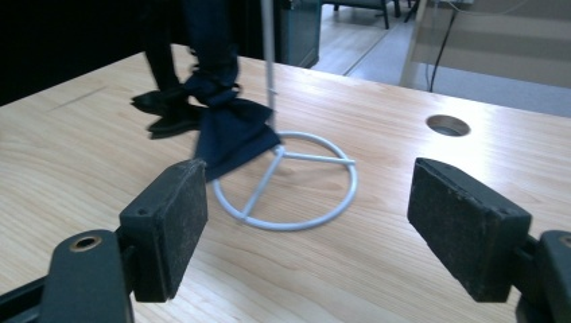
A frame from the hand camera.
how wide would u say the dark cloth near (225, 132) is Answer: 5.8 cm
